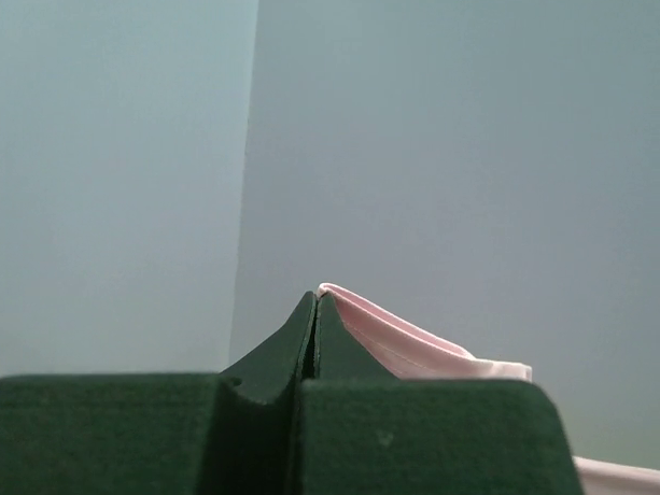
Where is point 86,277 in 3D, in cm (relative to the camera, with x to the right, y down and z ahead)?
(-22.9, 2.8, 39.6)

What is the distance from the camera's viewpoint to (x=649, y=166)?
57.1 centimetres

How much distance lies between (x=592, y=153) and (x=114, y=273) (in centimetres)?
62.8

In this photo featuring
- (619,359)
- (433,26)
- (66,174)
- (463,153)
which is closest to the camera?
(66,174)

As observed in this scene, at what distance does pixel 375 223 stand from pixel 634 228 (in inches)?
14.98

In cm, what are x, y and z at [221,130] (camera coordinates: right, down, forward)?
(-15.4, -16.6, 59.9)

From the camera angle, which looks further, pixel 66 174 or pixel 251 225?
pixel 251 225

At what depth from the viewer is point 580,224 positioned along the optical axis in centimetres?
61.7

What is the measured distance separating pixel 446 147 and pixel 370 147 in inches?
4.42

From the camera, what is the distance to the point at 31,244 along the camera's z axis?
340 millimetres

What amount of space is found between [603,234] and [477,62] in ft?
1.025

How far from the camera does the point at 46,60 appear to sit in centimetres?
32.6

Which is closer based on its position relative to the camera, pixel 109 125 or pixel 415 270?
pixel 109 125

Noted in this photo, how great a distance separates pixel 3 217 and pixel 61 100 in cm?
10.6

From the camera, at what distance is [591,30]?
1.747 ft

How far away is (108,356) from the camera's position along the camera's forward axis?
44.7cm

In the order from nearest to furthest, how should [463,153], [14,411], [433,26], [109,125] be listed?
[14,411]
[109,125]
[433,26]
[463,153]

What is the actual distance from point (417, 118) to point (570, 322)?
0.409 metres

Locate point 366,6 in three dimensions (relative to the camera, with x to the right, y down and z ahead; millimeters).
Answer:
(51, -333, 579)

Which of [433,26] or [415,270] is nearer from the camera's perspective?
[433,26]

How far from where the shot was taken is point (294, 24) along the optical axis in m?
0.607

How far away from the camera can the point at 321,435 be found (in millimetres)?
30

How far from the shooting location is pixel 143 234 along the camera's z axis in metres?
0.470
